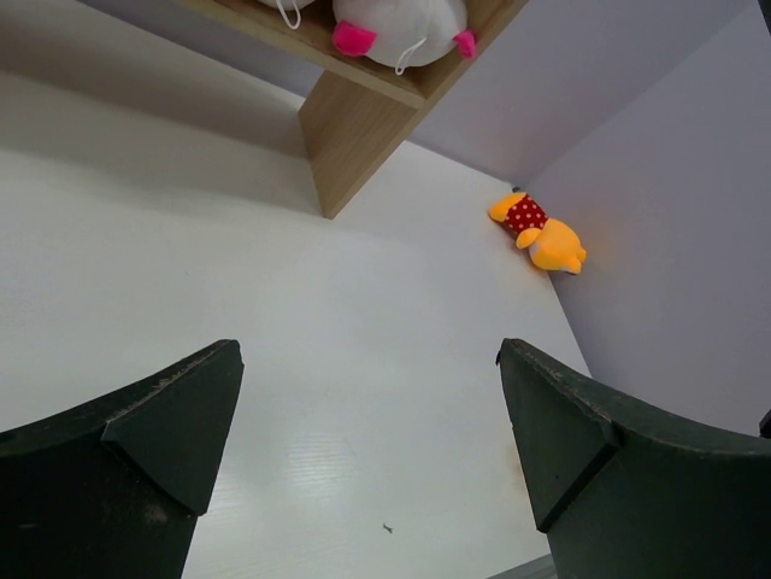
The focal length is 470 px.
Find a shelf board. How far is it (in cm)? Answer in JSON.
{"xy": [253, 18], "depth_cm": 36.7}
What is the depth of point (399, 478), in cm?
50.1
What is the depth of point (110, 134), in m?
0.488
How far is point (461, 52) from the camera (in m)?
0.441
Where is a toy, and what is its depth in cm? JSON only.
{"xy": [555, 247], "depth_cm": 88.1}
